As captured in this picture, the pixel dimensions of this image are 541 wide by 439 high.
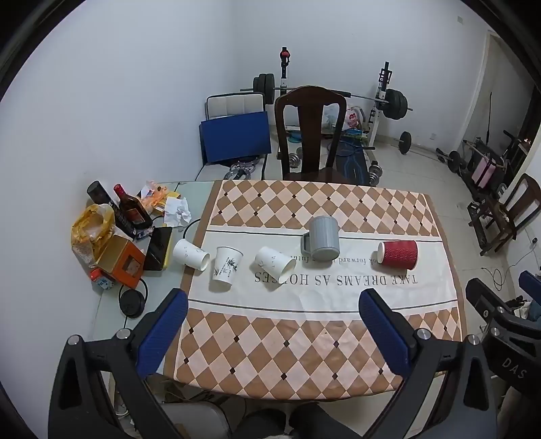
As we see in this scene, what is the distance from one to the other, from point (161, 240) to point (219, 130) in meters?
0.91

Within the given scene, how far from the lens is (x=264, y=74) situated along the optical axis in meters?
1.52

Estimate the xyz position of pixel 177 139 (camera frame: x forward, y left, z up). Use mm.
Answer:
(941, 500, 472)

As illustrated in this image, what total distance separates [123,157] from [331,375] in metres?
0.92

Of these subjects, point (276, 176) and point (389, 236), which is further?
point (276, 176)

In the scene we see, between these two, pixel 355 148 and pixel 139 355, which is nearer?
pixel 139 355

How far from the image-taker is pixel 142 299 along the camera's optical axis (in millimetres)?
488

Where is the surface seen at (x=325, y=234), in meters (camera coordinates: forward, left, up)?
(0.521, -0.136, -0.014)

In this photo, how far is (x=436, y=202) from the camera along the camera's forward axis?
1.63m

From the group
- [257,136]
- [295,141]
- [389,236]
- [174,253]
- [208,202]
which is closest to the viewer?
[174,253]

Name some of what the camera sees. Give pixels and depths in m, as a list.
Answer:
- paper cup (276,262): 0.495 m

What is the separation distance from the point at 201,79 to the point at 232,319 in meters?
1.36

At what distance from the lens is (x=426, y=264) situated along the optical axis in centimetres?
52.7

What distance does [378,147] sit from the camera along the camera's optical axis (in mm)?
2185

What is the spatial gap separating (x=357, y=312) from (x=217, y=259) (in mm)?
384

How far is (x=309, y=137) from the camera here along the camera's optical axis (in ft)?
3.60

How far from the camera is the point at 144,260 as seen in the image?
54.9 cm

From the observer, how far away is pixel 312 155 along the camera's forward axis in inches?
46.34
